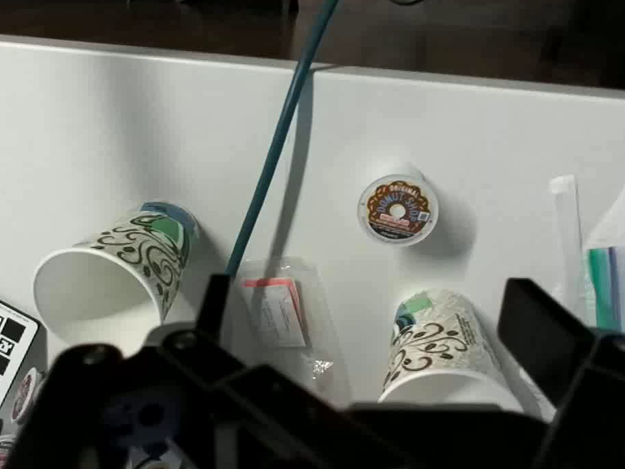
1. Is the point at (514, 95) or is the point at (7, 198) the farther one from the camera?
the point at (7, 198)
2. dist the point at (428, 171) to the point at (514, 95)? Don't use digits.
seven centimetres
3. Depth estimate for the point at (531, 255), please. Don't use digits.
thirty-seven centimetres
